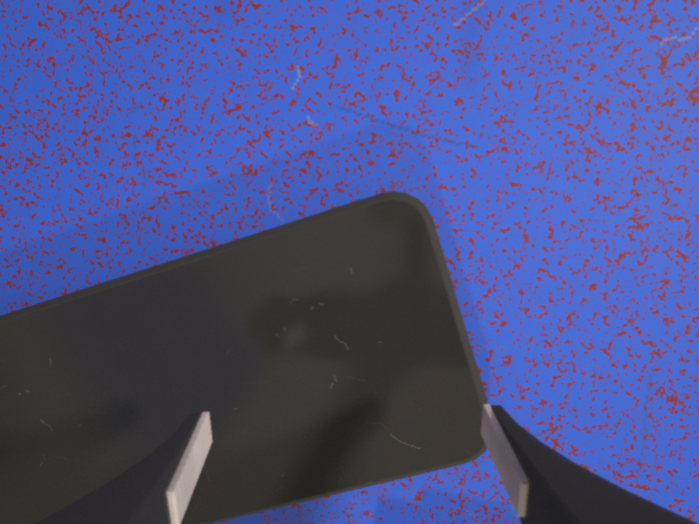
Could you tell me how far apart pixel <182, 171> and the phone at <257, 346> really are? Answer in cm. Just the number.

4.9

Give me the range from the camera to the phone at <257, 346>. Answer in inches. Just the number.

4.9

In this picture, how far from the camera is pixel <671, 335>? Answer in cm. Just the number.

12.2

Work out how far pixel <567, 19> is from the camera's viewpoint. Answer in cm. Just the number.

11.5

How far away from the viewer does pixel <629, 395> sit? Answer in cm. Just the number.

12.4

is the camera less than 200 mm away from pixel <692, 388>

yes

